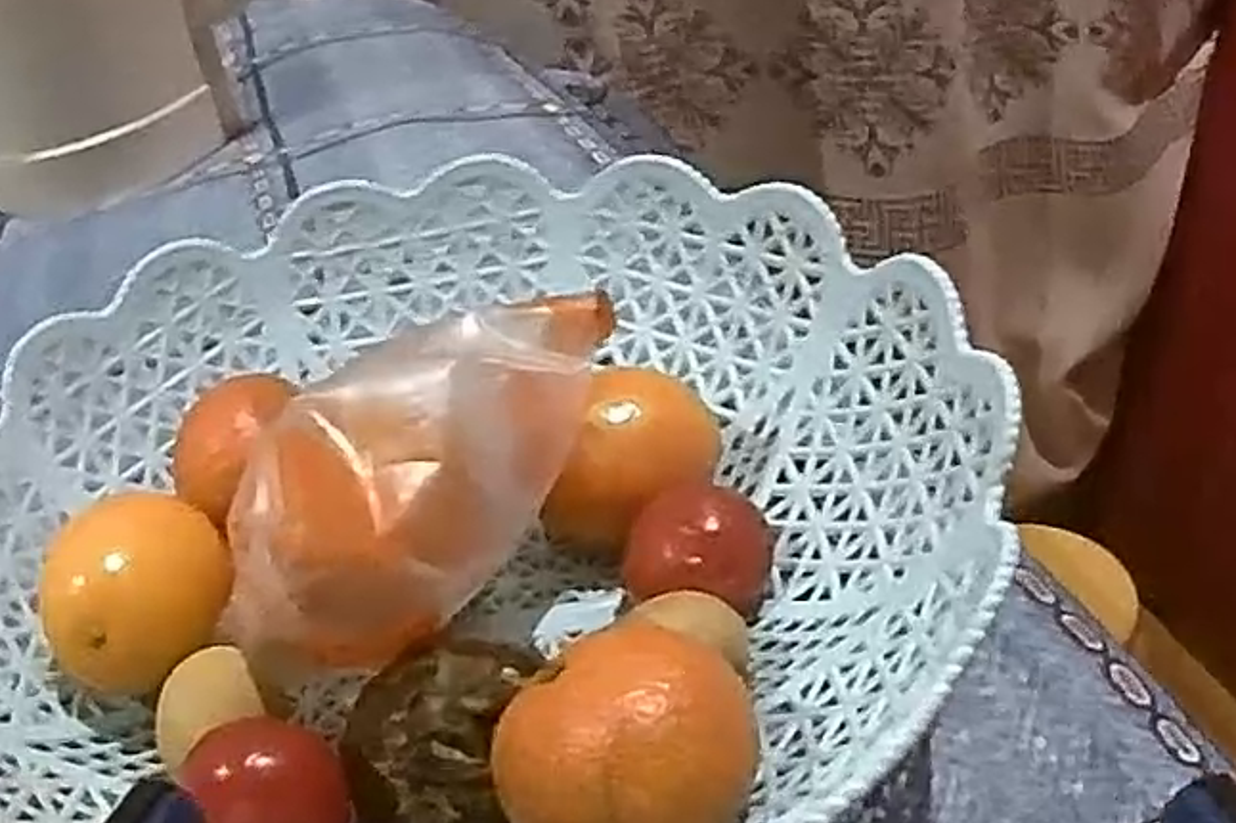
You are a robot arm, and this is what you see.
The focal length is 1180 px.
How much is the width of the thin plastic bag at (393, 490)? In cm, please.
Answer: 4.6 cm
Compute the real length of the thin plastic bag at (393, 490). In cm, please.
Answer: 8.7 cm
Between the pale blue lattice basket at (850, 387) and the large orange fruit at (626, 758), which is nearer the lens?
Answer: the large orange fruit
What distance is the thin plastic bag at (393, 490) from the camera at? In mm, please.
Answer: 195 mm
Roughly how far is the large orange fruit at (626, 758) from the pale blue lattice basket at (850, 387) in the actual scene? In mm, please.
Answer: 107 mm
